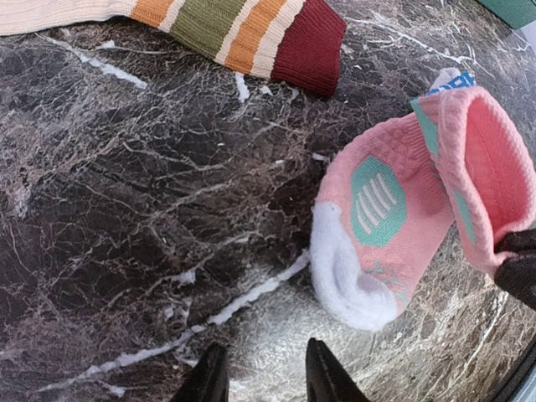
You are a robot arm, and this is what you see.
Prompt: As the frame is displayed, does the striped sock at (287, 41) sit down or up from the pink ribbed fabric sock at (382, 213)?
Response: up

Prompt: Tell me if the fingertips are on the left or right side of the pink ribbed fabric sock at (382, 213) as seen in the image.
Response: left

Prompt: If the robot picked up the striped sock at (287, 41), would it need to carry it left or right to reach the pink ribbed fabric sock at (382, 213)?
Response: right

